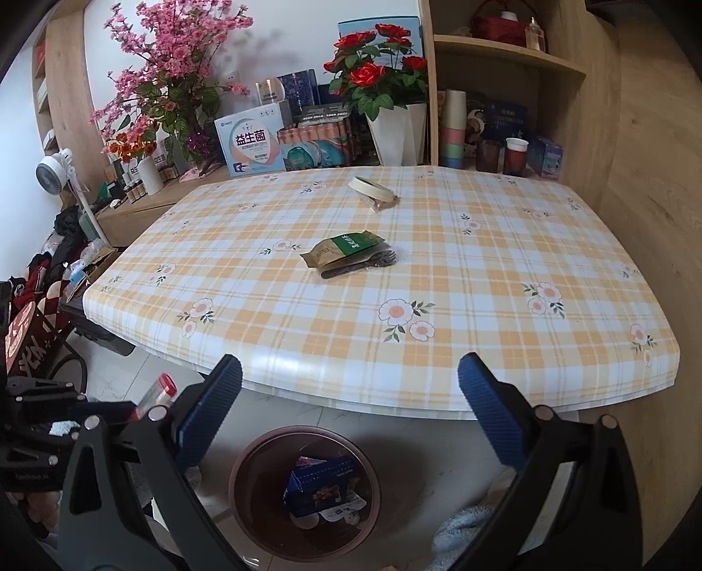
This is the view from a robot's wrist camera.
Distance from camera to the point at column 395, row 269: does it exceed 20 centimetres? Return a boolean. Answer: true
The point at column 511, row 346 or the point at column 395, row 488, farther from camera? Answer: The point at column 395, row 488 sits farther back.
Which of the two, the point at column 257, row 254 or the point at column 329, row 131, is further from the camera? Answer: The point at column 329, row 131 sits farther back.
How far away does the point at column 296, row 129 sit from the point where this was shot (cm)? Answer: Somewhere near 65.3 centimetres.
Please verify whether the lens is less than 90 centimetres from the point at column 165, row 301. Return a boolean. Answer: true
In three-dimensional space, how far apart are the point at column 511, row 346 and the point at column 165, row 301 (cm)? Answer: Approximately 49.0 centimetres.
